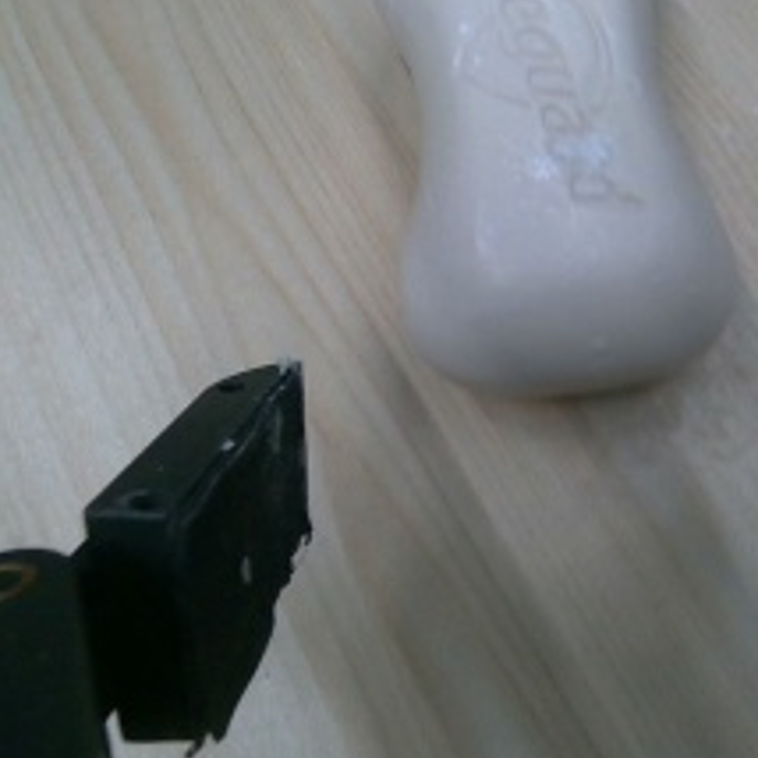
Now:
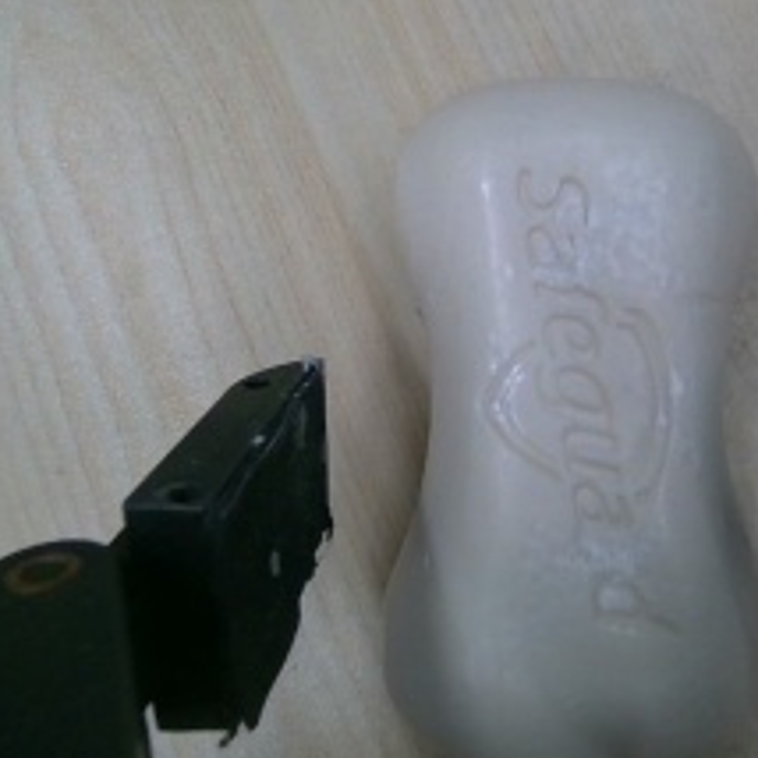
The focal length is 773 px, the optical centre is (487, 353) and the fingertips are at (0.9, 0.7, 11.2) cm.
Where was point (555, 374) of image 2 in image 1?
[514, 36]
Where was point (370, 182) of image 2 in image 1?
[354, 14]
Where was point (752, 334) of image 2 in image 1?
[685, 91]
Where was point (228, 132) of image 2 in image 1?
out of view
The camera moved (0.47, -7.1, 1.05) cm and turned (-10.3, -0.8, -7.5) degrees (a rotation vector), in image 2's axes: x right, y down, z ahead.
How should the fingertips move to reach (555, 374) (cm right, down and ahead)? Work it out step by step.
In image 1: (514, 36)
Lens distortion: small
Without the rotation = (514, 36) rotated by (10.3, 0.8, 7.5) degrees = (583, -133)
Shift in y = -133 - 374 = -507 px
Pixels from centre = -133 - 353 = -486 px
Depth = (focal length × move down - pixels from centre × move ahead) / shift = (773 × (-7.1) - (-486) × 1.05) / (-507) = (-5488.3 - (-510.3)) / (-507) = -4978 / (-507) = 9.8 cm
Right of the camera = (x - centre x) × depth / focal length = (555 - 487) × 9.8 / 773 = 0.9 cm
Down from the camera = (y - centre y) × depth / focal length = (374 - 353) × 9.8 / 773 = 0.3 cm
From the fingertips = (right, down, depth) - fingertips = (0.9, 0.3, 9.8) - (0.9, 0.7, 11.2) = (0.0, -0.4, -1.4) cm
Would the fingertips close on that exact spot? yes
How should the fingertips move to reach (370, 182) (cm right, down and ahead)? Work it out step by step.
In image 1: (354, 14)
Lens distortion: small
Without the rotation = (354, 14) rotated by (10.3, 0.8, 7.5) degrees = (411, -183)
Shift in y = -183 - 182 = -365 px
Pixels from centre = -183 - 353 = -536 px
Depth = (focal length × move down - pixels from centre × move ahead) / shift = (773 × (-7.1) - (-536) × 1.05) / (-365) = (-5488.3 - (-562.8)) / (-365) = -4925.5 / (-365) = 13.5 cm
Right of the camera = (x - centre x) × depth / focal length = (370 - 487) × 13.5 / 773 = -2.0 cm
Down from the camera = (y - centre y) × depth / focal length = (182 - 353) × 13.5 / 773 = -3.0 cm
From the fingertips = (right, down, depth) - fingertips = (-2.0, -3.0, 13.5) - (0.9, 0.7, 11.2) = (-2.9, -3.7, 2.3) cm
Would the fingertips close on that exact spot? no
